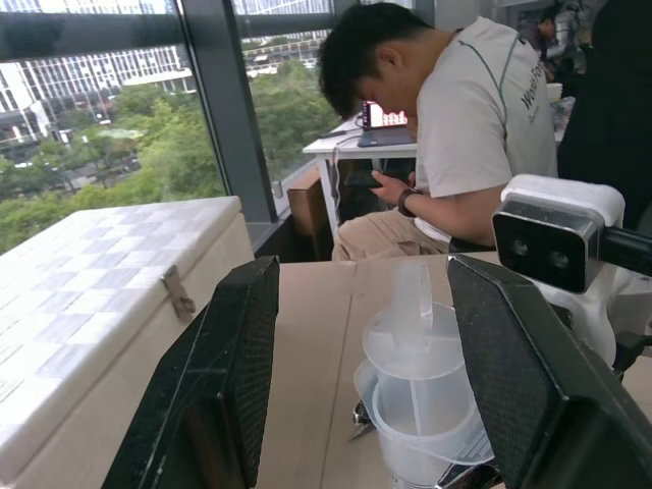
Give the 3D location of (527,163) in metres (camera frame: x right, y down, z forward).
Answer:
(0.385, -0.163, 0.769)

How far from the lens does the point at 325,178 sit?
4.721 ft

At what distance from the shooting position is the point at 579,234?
16.0 centimetres

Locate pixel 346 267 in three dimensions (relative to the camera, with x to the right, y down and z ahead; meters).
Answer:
(0.036, 0.033, 0.699)

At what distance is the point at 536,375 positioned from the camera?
6.1 centimetres

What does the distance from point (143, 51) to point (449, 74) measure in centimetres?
80.8

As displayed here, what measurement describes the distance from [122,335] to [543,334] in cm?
27.0

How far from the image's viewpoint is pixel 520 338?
66mm

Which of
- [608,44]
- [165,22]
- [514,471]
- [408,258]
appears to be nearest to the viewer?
[514,471]

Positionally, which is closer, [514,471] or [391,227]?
[514,471]

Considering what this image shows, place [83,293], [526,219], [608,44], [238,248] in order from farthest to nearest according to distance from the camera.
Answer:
[608,44], [238,248], [83,293], [526,219]

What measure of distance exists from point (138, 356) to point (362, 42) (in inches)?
29.61

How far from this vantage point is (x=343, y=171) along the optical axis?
1434 mm

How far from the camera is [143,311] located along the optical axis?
0.29 meters

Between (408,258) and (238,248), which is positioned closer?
(238,248)

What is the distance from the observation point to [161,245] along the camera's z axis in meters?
0.38

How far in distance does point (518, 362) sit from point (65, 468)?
256 mm

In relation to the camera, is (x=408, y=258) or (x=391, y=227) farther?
(x=391, y=227)

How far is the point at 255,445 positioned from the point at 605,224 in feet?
0.52

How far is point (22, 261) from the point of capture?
0.40 metres

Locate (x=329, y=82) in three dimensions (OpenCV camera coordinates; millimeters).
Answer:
(8, -351, 848)

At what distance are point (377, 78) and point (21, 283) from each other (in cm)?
72.2

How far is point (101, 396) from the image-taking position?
0.814 ft
